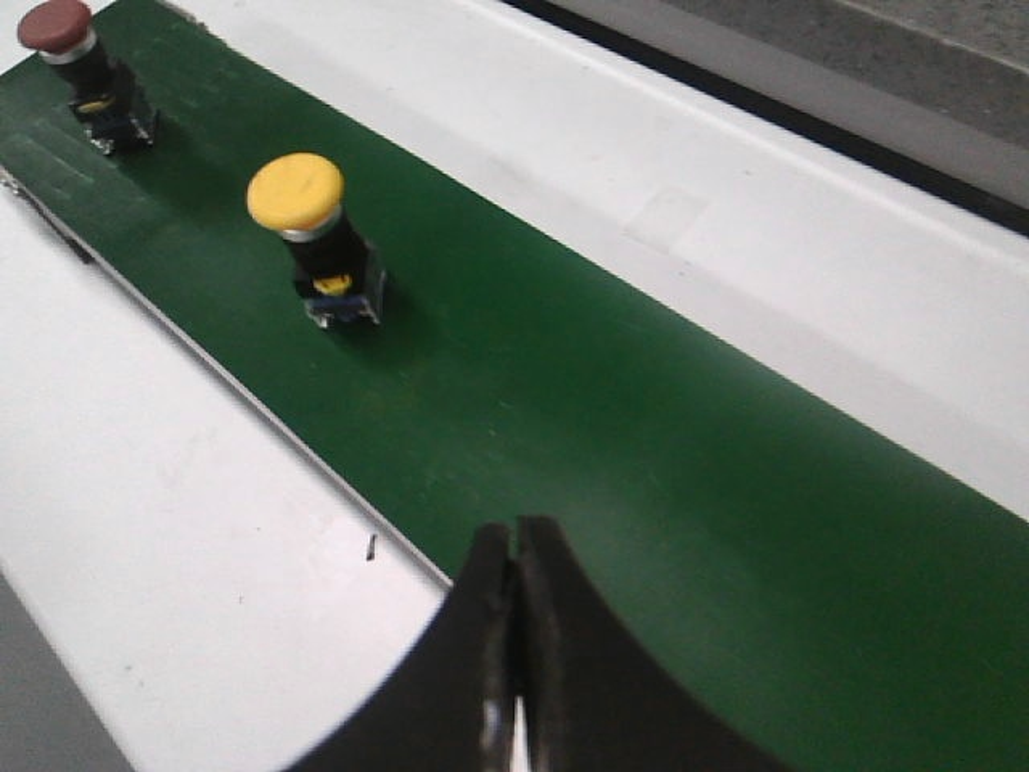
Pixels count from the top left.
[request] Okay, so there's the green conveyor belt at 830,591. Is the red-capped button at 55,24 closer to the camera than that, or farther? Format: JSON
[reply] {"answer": "farther"}
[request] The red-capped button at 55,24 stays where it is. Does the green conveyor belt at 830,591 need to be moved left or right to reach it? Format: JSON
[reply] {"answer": "left"}
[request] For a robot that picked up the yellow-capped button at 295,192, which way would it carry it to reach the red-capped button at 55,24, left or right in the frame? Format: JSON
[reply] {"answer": "left"}
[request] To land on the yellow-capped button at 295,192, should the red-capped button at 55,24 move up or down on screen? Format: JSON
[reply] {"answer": "down"}
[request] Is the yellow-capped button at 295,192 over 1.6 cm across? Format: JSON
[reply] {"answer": true}
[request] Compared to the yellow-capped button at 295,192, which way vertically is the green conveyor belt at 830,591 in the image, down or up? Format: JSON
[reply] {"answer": "down"}
